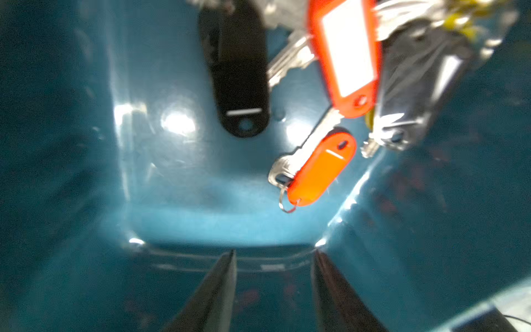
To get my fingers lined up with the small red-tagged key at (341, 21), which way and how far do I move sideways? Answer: Around 24 millimetres right.
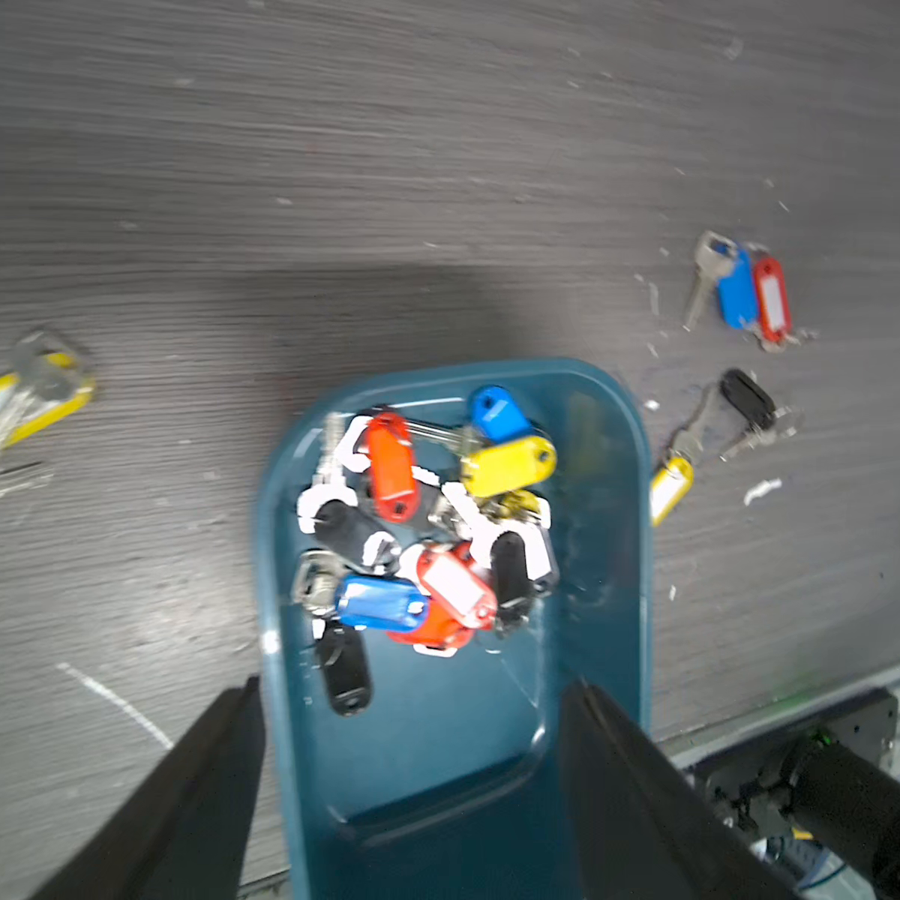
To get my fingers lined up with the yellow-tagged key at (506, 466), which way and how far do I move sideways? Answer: Around 54 millimetres right.
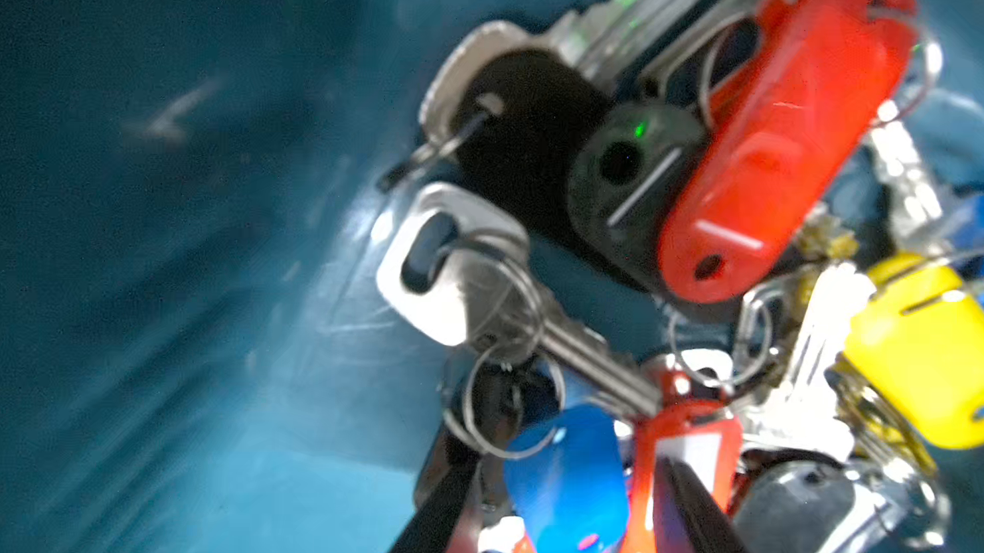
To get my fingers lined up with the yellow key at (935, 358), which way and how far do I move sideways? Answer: Around 67 millimetres right.
